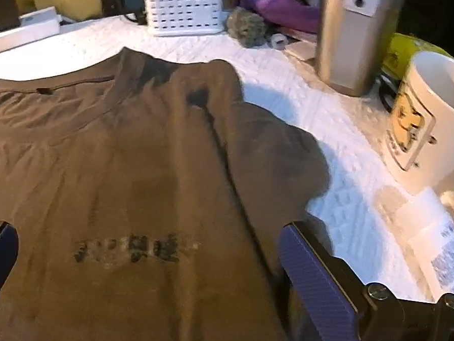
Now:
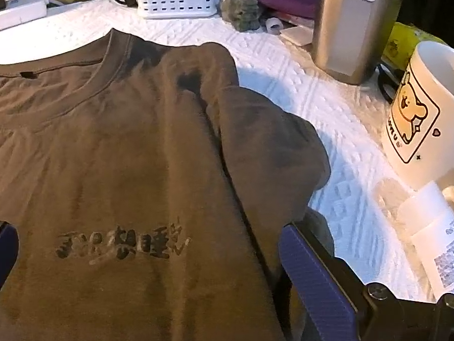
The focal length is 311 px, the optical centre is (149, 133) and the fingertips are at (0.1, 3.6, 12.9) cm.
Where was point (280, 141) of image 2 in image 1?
[284, 152]
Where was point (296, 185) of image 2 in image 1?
[298, 194]
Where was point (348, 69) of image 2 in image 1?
[349, 81]
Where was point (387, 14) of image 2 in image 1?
[385, 28]
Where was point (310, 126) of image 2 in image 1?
[312, 138]
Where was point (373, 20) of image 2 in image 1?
[371, 33]
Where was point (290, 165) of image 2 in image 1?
[293, 175]
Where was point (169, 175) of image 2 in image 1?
[179, 185]
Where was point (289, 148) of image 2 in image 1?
[292, 159]
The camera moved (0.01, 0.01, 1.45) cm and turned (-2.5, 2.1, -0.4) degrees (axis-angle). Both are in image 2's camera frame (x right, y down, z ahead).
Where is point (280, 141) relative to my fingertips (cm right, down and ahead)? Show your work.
In image 1: (284, 152)
Lens distortion: too large to triangulate
Depth by eye ≈ 17.3 cm
Right of the camera ≈ 7.8 cm
Down from the camera ≈ 0.4 cm
From the fingertips = (right, down, depth) - fingertips = (7.8, 0.4, 17.3) - (0.1, 3.6, 12.9) = (7.7, -3.2, 4.4) cm
Between the fingers? no
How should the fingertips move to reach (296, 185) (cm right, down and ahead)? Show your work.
In image 1: (298, 194)
Lens distortion: too large to triangulate
Depth by eye ≈ 14.9 cm
Right of the camera ≈ 7.7 cm
Down from the camera ≈ 2.7 cm
From the fingertips = (right, down, depth) - fingertips = (7.7, 2.7, 14.9) - (0.1, 3.6, 12.9) = (7.6, -0.9, 2.0) cm
Between the fingers? no
